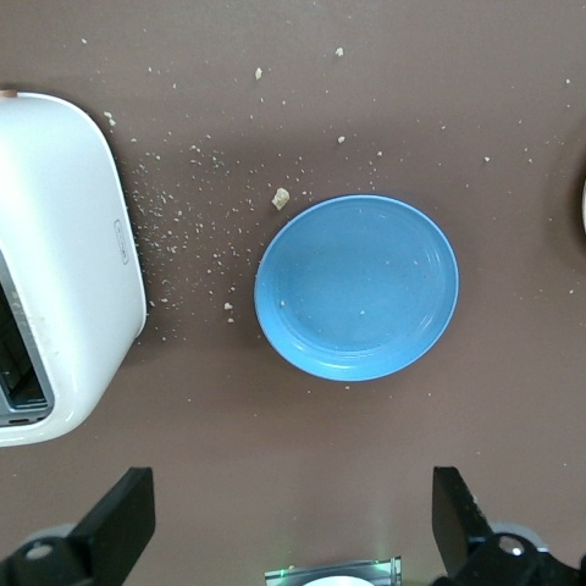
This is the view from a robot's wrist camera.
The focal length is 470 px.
### Which way in the onboard image, up or down, gets the tool pointing at the blue plate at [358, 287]? Tell me briefly.
Direction: up.

### Would the blue plate remain out ahead of the end effector after it moves 50 centimetres forward? Answer yes or no.
no

### Tell me how to nudge the arm so it's aiming right at the toaster. No need to be exact. Tell me briefly.
16 centimetres left and 8 centimetres up in the tool frame.

